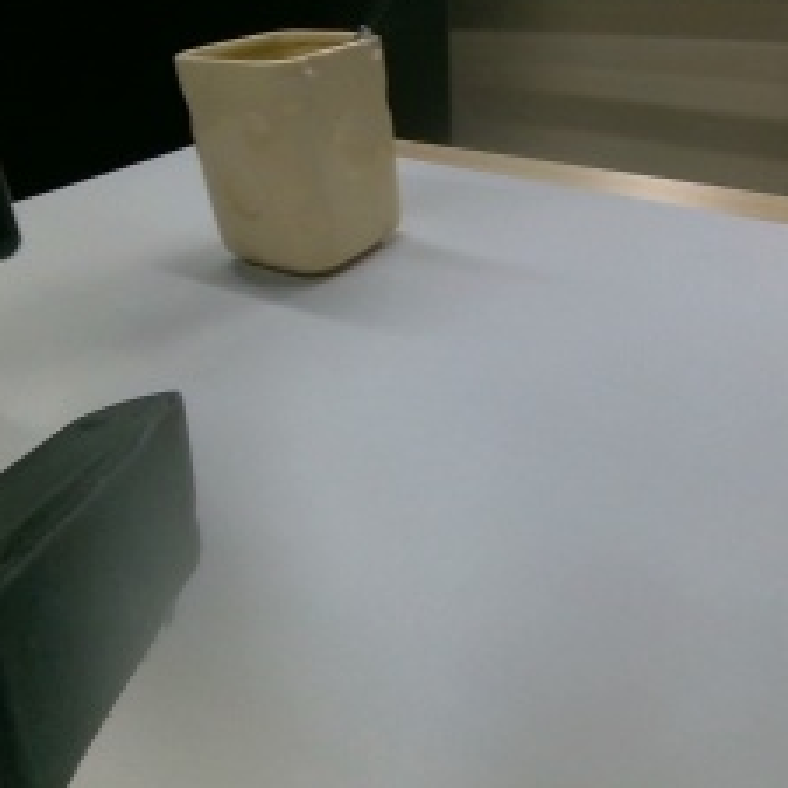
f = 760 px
Tell me the distance from the camera to the cup seen at (285, 89). Measure in m. -> 0.341
open gripper how much for the cup seen at (285, 89)? Measure in m. -> 0.095
